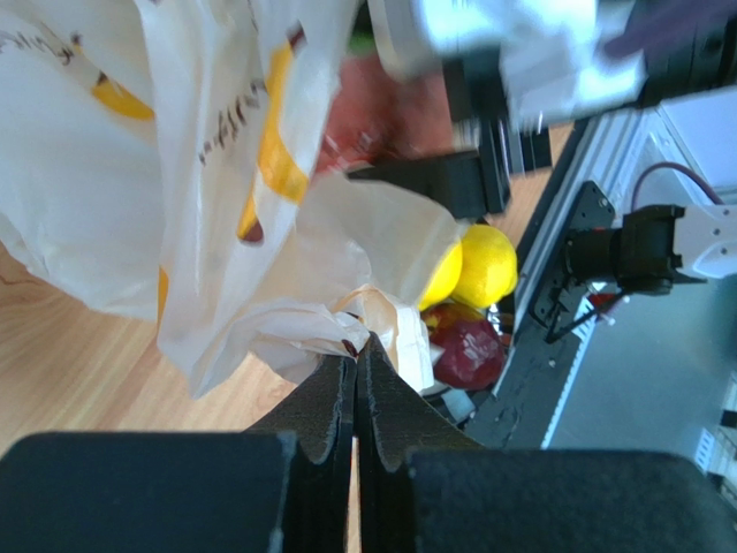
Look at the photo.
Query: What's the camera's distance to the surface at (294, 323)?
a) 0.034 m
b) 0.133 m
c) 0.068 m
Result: b)
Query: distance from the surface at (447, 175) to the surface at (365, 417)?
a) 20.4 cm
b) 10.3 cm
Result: b)
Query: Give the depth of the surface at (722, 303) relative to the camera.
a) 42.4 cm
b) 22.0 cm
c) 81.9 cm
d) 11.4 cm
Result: c)
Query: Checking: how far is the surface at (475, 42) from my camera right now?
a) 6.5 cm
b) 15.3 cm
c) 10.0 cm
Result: c)
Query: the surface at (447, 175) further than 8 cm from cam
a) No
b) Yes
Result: b)
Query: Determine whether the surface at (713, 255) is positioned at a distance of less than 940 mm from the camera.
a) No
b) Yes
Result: b)
